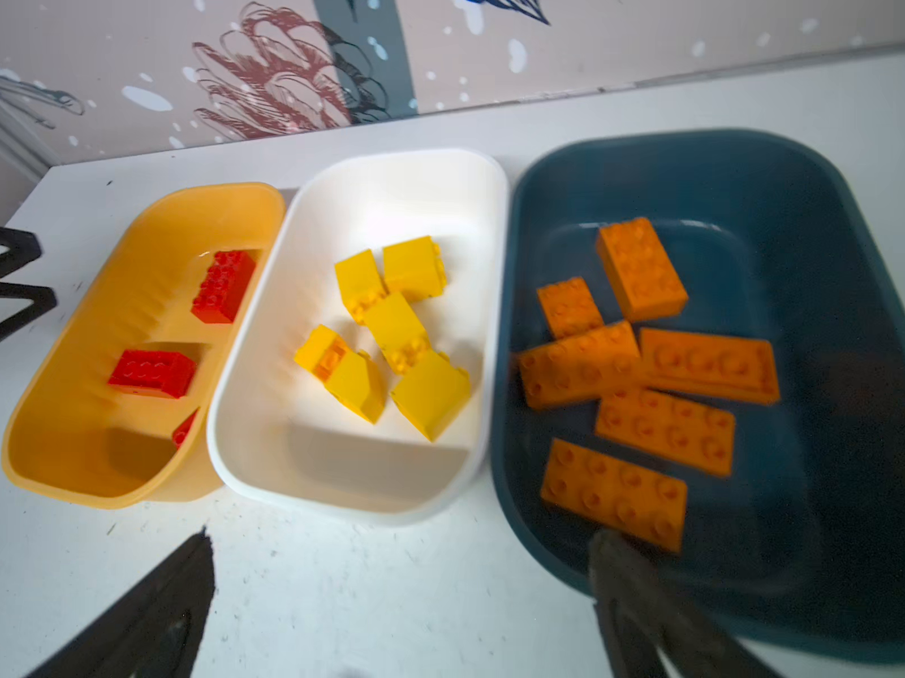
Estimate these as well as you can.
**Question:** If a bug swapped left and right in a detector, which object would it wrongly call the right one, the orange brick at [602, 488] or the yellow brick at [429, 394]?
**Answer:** the yellow brick

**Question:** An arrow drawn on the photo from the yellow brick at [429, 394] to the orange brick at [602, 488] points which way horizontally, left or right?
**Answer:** right

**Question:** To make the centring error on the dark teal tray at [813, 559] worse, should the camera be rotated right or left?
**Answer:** left

